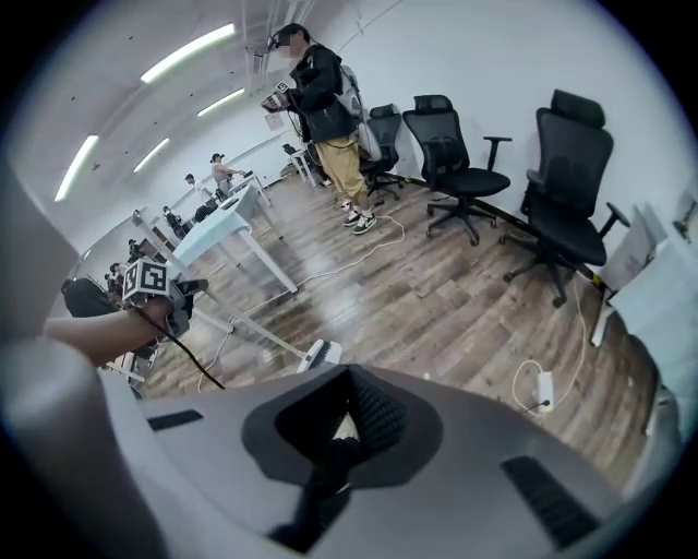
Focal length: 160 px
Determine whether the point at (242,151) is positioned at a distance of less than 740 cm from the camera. yes
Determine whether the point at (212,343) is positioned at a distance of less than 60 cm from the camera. no
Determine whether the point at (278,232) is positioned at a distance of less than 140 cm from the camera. no
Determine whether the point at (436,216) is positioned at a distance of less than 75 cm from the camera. no
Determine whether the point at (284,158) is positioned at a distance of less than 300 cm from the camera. no
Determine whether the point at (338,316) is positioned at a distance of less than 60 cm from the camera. no
